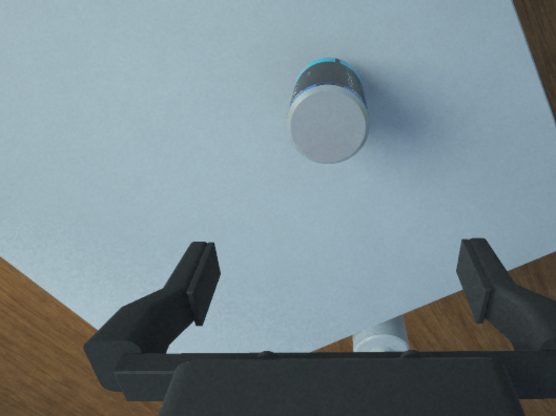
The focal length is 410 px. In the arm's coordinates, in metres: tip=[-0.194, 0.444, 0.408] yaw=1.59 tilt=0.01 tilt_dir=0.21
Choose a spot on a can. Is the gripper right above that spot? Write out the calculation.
Can: pixel (328, 112)
Where the gripper would land: (333, 51)
Offset right in the picture ≈ -0.006 m
Offset up in the picture ≈ -0.028 m
Picture right, in the arm's axes = (cos(yaw), sin(yaw)) = (cos(1.59), sin(1.59)) = (-0.019, 1.000)
Picture up, in the arm's axes = (-sin(yaw), cos(yaw)) = (-1.000, -0.019)
Move = offset right × picture right + offset up × picture up = -0.006 × (-0.019, 1.000) + (-0.028) × (-1.000, -0.019) = (0.028, -0.005) m
Goal = tip + move = (-0.194, 0.444) + (0.028, -0.005) = (-0.166, 0.439) m
Length of the move = √(0.028² + (-0.005)²) = 0.028 m
Lined up (within 0.02 m)? 0.028 ≥ 0.02, so no
